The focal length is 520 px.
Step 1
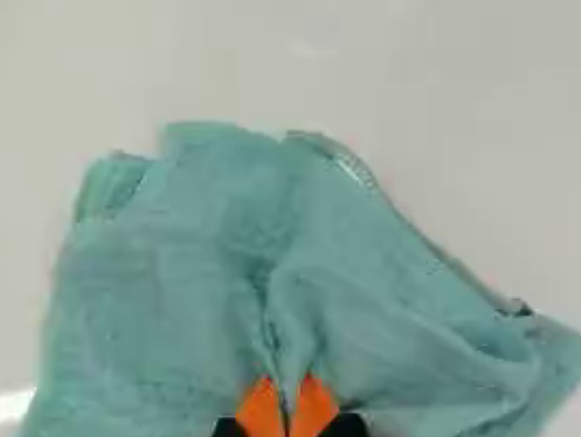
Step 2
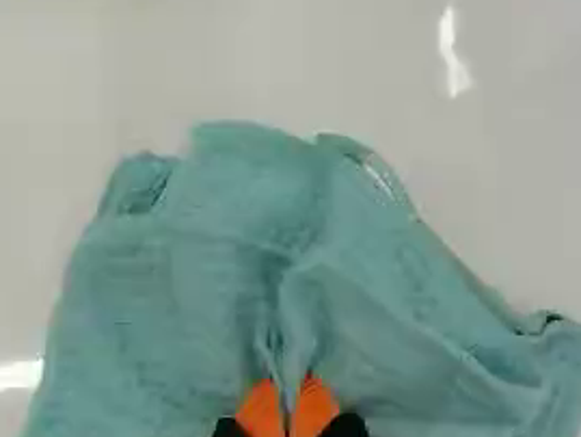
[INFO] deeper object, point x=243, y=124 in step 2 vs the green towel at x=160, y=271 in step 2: Point x=243, y=124 in step 2.
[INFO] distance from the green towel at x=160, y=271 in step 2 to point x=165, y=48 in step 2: 13cm.
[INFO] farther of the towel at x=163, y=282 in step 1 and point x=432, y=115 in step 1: Point x=432, y=115 in step 1.
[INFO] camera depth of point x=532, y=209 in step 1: 24cm.
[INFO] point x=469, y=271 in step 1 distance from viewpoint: 23cm.
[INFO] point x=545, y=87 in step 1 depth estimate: 27cm.
